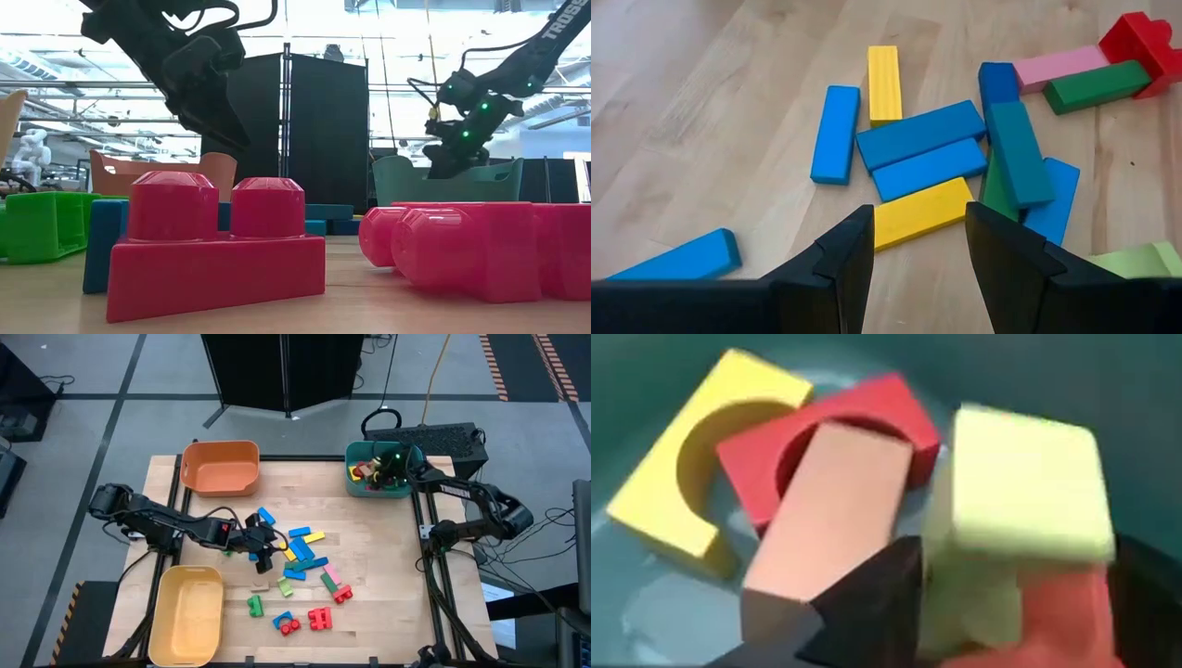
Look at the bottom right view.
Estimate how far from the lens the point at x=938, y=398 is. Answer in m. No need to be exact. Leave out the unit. 0.19
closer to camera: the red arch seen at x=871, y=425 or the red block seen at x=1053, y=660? red block
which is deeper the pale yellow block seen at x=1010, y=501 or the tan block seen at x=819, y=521 tan block
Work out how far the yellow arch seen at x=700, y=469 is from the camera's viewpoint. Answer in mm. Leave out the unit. 175
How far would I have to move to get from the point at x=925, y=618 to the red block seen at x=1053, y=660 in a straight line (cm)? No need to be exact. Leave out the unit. 3
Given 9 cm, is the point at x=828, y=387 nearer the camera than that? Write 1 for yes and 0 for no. 0
